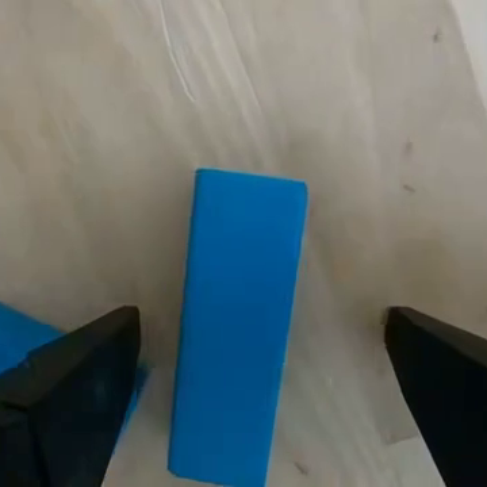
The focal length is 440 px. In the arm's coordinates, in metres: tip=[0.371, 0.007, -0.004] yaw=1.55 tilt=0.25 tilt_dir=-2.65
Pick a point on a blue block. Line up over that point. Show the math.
Blue block: at (248, 207)
Spot straight below the gripper: (267, 321)
Error right in the picture ~ -0.005 m
Error up in the picture ~ 0.029 m
Picture right, in the arm's axes = (cos(yaw), sin(yaw)) = (cos(1.55), sin(1.55)) = (0.021, 1.000)
Picture up, in the arm's axes = (-sin(yaw), cos(yaw)) = (-1.000, 0.021)
Move = error right * picture right + error up * picture up = -0.005 * (0.021, 1.000) + 0.029 * (-1.000, 0.021) = (-0.029, -0.004) m
Goal = tip + move = (0.371, 0.007) + (-0.029, -0.004) = (0.342, 0.003) m
Length of the move = sqrt((-0.029)**2 + (-0.004)**2) = 0.029 m
Lined up before moving (within 0.02 m)? 0.029 >= 0.02, so no
